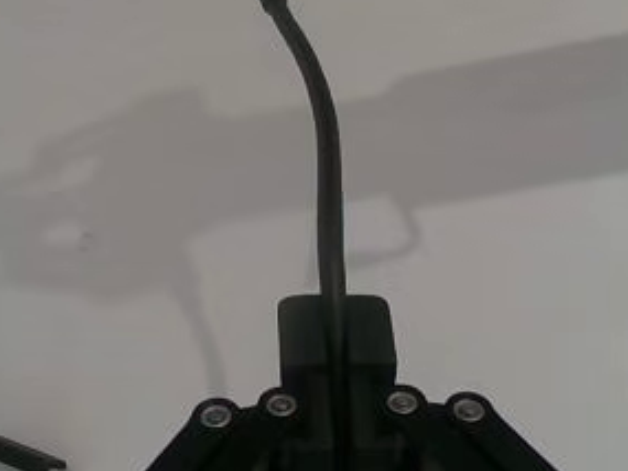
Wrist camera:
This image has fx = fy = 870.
Looking at this photo, what's the depth of the spot at pixel (474,348) (m)? Round it. Answer in a sentence. -> The camera is 0.29 m from the spot at pixel (474,348).
distance camera the spot at pixel (569,267)
Measure in m. Round it. Tell me briefly. -> Maybe 0.30 m.
Out of the spot at pixel (375,78) and the spot at pixel (523,370), which one is the farther away? Answer in a sentence. -> It's the spot at pixel (375,78).
